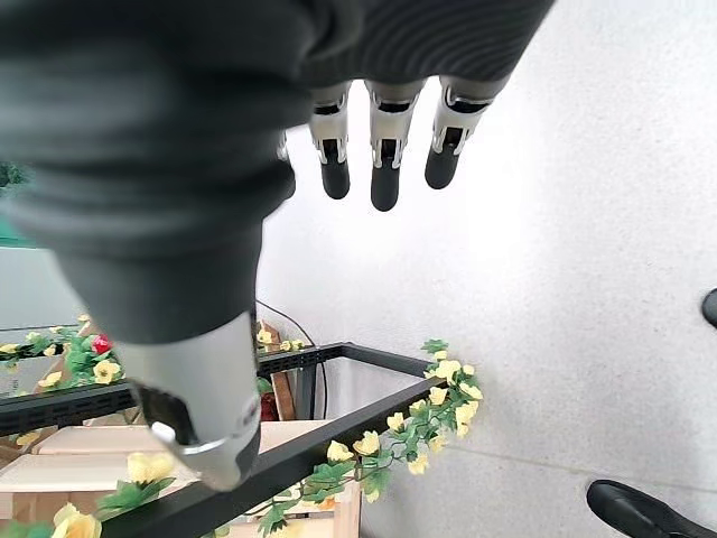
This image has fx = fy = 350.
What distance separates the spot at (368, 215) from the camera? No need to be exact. 89 cm
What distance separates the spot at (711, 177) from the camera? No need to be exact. 50 cm
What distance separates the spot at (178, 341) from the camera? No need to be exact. 7 cm
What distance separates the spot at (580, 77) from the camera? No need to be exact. 60 cm
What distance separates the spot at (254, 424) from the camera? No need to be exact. 9 cm
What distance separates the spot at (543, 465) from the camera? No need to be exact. 63 cm
